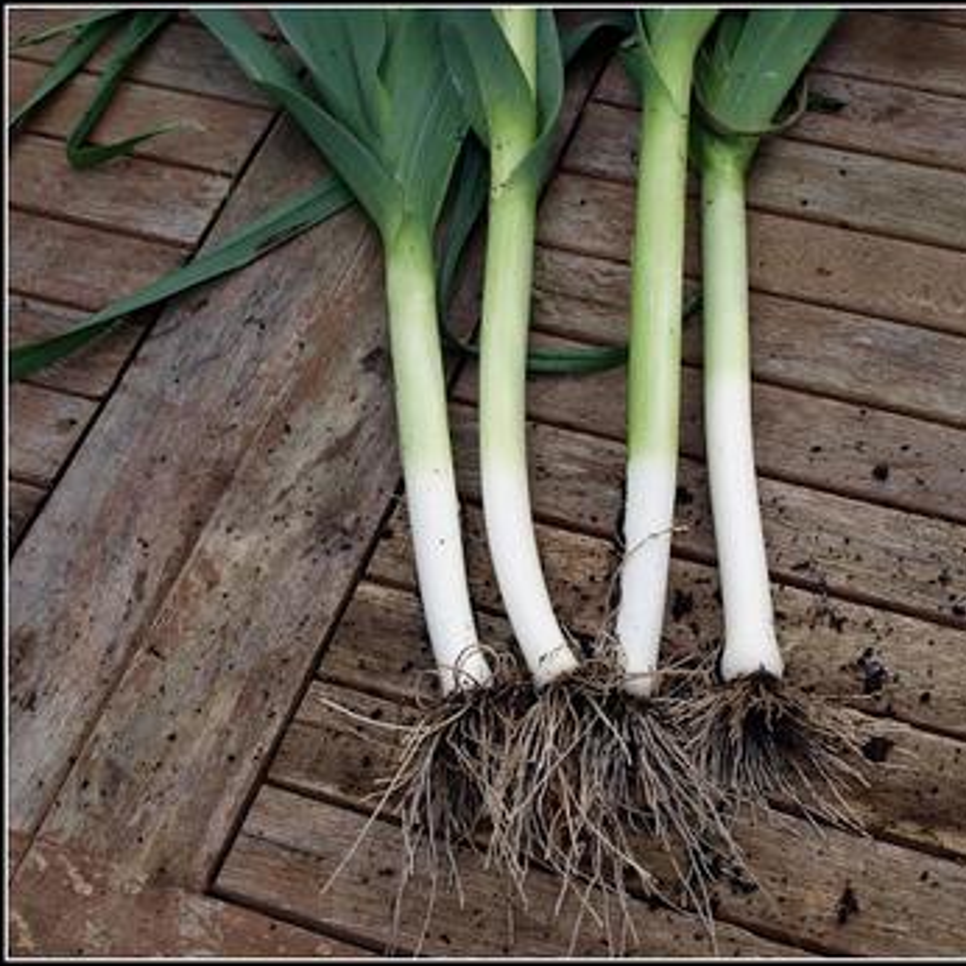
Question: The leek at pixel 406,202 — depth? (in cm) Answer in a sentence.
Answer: The z-distance from the camera to the leek at pixel 406,202 is 124.4 cm.

